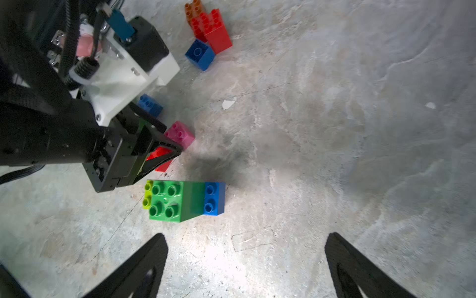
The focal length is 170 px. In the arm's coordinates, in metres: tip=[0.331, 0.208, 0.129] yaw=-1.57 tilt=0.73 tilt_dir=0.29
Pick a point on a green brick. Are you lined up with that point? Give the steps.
Green brick: pixel (172, 201)
Going straight down, the gripper lands at: (267, 213)
Error right in the picture: about -0.073 m
Error up in the picture: about 0.017 m
Picture right, in the arm's axes = (cos(yaw), sin(yaw)) = (cos(-1.57), sin(-1.57)) = (0.001, -1.000)
Picture up, in the arm's axes = (-sin(yaw), cos(yaw)) = (1.000, 0.001)
Move = error right * picture right + error up * picture up = -0.073 * (0.001, -1.000) + 0.017 * (1.000, 0.001) = (0.017, 0.073) m
Target = tip + move = (0.331, 0.208) + (0.017, 0.073) = (0.348, 0.281) m
Distance to move = sqrt(0.017^2 + 0.073^2) = 0.075 m
Lined up (within 0.02 m)? 0.075 >= 0.02, so no
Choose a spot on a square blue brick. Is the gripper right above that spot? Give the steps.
Square blue brick: pixel (147, 103)
Going straight down, the gripper lands at: (267, 213)
Error right in the picture: about -0.189 m
Error up in the picture: about 0.153 m
Picture right, in the arm's axes = (cos(yaw), sin(yaw)) = (cos(-1.57), sin(-1.57)) = (0.001, -1.000)
Picture up, in the arm's axes = (-sin(yaw), cos(yaw)) = (1.000, 0.001)
Move = error right * picture right + error up * picture up = -0.189 * (0.001, -1.000) + 0.153 * (1.000, 0.001) = (0.153, 0.189) m
Target = tip + move = (0.331, 0.208) + (0.153, 0.189) = (0.484, 0.397) m
Distance to move = sqrt(0.153^2 + 0.189^2) = 0.243 m
Lined up (within 0.02 m)? 0.243 >= 0.02, so no
